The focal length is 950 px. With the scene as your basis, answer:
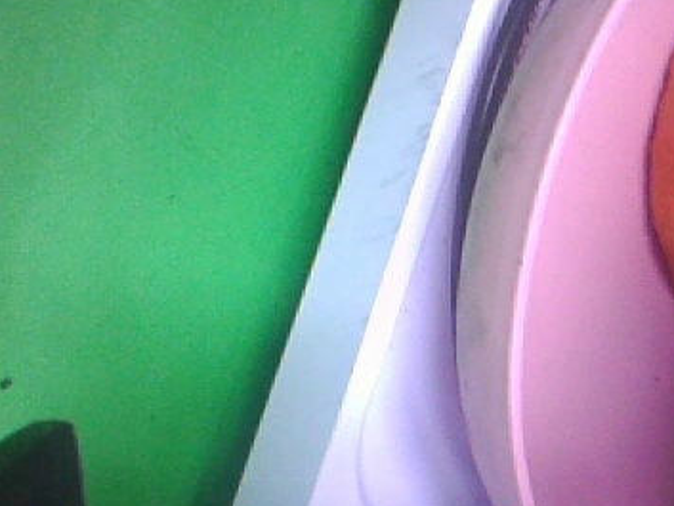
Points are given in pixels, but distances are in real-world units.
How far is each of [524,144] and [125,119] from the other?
0.089 meters

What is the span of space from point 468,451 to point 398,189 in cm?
7.2

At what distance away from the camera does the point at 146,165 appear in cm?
22.3

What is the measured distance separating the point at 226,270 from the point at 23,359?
0.051 metres

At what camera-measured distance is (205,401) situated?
9.63 inches

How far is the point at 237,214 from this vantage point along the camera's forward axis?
9.45 inches

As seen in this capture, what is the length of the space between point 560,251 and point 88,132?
0.384 feet

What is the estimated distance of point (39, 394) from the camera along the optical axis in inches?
8.64

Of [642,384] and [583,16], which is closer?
[583,16]

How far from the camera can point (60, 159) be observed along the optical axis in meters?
0.211

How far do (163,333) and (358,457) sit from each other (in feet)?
0.183

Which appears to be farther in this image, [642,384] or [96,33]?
[642,384]

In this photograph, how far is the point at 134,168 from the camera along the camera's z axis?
22.1 cm

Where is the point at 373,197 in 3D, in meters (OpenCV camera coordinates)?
(0.009, -0.013, 0.227)

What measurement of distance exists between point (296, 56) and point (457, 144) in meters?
0.050

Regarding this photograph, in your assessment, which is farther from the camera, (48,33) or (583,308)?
(583,308)

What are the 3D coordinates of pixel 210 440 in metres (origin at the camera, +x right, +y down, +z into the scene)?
(-0.032, 0.048, 0.248)

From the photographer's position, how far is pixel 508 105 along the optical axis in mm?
206

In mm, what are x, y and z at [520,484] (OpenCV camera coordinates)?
(39, 49, 200)

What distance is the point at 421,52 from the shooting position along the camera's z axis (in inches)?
9.02

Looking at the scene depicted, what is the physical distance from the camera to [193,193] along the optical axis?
0.758 feet
